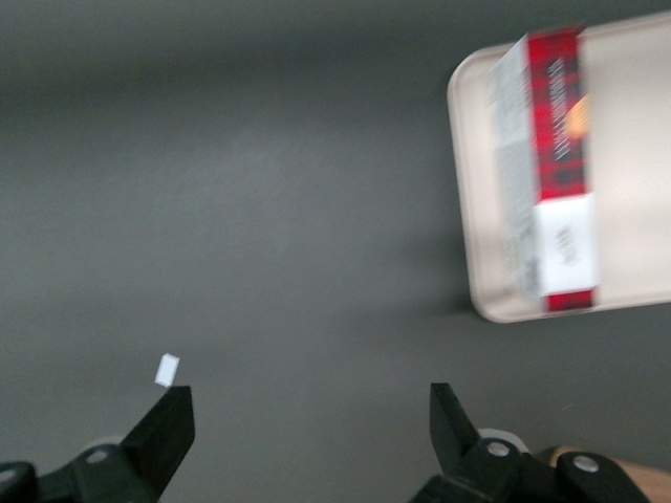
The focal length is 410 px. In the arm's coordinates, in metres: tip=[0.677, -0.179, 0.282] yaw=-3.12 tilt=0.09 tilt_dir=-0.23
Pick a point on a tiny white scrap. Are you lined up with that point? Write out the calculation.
Tiny white scrap: pixel (167, 369)
Where the gripper would land: (348, 269)
Offset right in the picture ≈ -0.212 m
Offset up in the picture ≈ -0.121 m
Picture right, in the arm's axes = (cos(yaw), sin(yaw)) = (cos(-3.12), sin(-3.12)) = (-1.000, -0.022)
Picture up, in the arm's axes = (-sin(yaw), cos(yaw)) = (0.022, -1.000)
Move = offset right * picture right + offset up * picture up = -0.212 * (-1.000, -0.022) + (-0.121) * (0.022, -1.000) = (0.209, 0.126) m
Target = tip + move = (0.677, -0.179) + (0.209, 0.126) = (0.886, -0.053) m
Length of the move = sqrt(0.209^2 + 0.126^2) = 0.244 m
Lined up (within 0.02 m)? 0.244 >= 0.02, so no
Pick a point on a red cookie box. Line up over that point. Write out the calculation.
Red cookie box: pixel (555, 168)
Where the gripper would land: (348, 269)
Offset right in the picture ≈ 0.165 m
Offset up in the picture ≈ 0.097 m
Picture right, in the arm's axes = (cos(yaw), sin(yaw)) = (cos(-3.12), sin(-3.12)) = (-1.000, -0.022)
Picture up, in the arm's axes = (-sin(yaw), cos(yaw)) = (0.022, -1.000)
Move = offset right * picture right + offset up * picture up = 0.165 * (-1.000, -0.022) + 0.097 * (0.022, -1.000) = (-0.163, -0.101) m
Target = tip + move = (0.677, -0.179) + (-0.163, -0.101) = (0.514, -0.280) m
Length of the move = sqrt((-0.163)^2 + (-0.101)^2) = 0.192 m
Already lined up (within 0.02 m)? 0.192 >= 0.02, so no
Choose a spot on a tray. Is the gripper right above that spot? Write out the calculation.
Tray: pixel (468, 209)
Where the gripper would land: (348, 269)
Offset right in the picture ≈ 0.122 m
Offset up in the picture ≈ 0.063 m
Picture right, in the arm's axes = (cos(yaw), sin(yaw)) = (cos(-3.12), sin(-3.12)) = (-1.000, -0.022)
Picture up, in the arm's axes = (-sin(yaw), cos(yaw)) = (0.022, -1.000)
Move = offset right * picture right + offset up * picture up = 0.122 * (-1.000, -0.022) + 0.063 * (0.022, -1.000) = (-0.121, -0.066) m
Target = tip + move = (0.677, -0.179) + (-0.121, -0.066) = (0.556, -0.245) m
Length of the move = sqrt((-0.121)^2 + (-0.066)^2) = 0.138 m
Lined up (within 0.02 m)? 0.138 >= 0.02, so no
